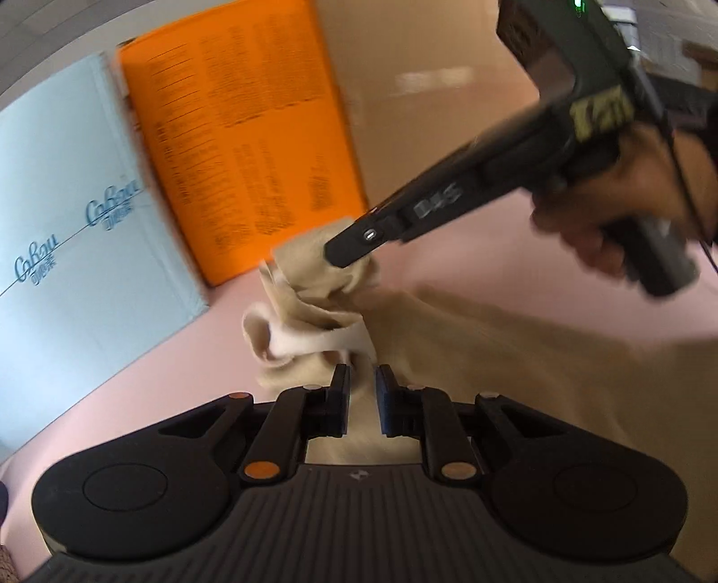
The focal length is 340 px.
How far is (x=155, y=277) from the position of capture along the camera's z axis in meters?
0.24

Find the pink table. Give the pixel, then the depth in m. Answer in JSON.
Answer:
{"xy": [148, 386], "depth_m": 0.239}

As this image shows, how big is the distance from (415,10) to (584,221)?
0.25m

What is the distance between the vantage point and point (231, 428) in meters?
0.07

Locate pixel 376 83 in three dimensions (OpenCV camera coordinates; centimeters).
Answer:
(1.3, -17.8, 24.2)

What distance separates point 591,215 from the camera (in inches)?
4.26

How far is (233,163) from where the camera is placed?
0.857 feet

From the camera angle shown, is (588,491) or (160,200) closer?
(588,491)

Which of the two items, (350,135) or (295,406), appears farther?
(350,135)

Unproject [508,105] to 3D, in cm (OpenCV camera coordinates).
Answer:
(15.6, -20.0, 28.8)

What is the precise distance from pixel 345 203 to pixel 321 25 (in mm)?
173

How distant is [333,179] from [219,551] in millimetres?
306

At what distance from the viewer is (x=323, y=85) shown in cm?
25.4

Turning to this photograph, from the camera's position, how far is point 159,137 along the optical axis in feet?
0.73

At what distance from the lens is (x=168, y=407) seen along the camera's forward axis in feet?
0.71

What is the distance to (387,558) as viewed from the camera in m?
0.04

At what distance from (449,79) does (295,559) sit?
13.27 inches

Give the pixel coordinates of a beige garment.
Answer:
(471, 354)

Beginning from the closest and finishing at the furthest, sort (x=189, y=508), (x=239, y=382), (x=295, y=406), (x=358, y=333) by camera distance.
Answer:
(x=189, y=508)
(x=295, y=406)
(x=358, y=333)
(x=239, y=382)
